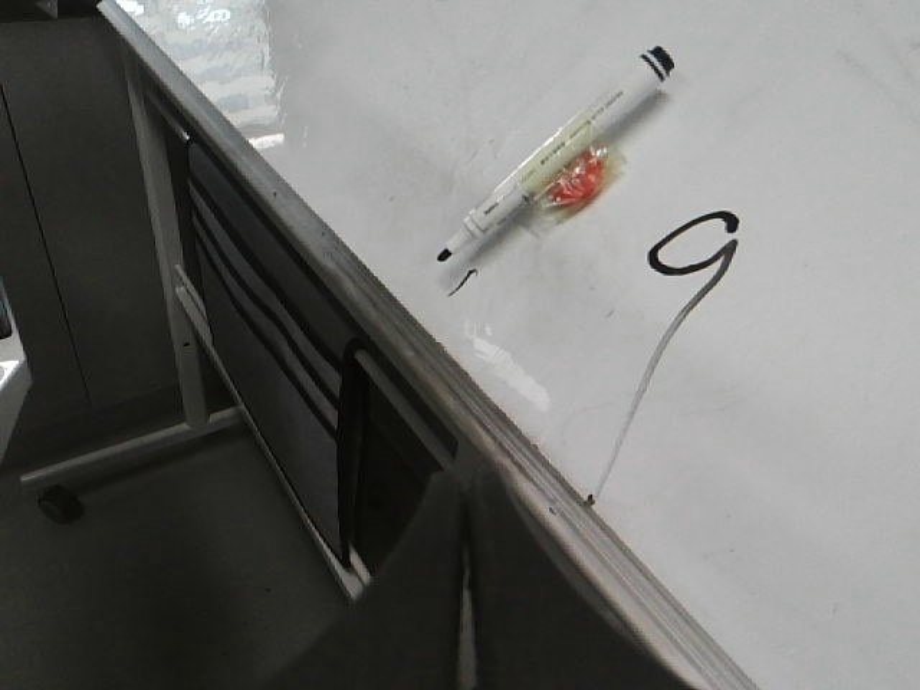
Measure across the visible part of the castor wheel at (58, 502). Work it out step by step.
Physical span ≈ 6.7 cm
Edge pixels: (46, 490), (75, 519)
Apparent span = √((75 - 46)² + (519 - 490)²) = 41 px
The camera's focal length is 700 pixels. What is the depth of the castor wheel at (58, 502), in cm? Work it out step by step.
Depth = focal length · physical span / apparent span = 700 · 6.7 / 41 = 114.4 cm
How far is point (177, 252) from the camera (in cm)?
105.0
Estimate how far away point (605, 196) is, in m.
0.327
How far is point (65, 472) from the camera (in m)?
1.225
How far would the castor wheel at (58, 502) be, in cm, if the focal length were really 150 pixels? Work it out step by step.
Depth = focal length · physical span / apparent span = 150 · 6.7 / 41 = 24.5 cm
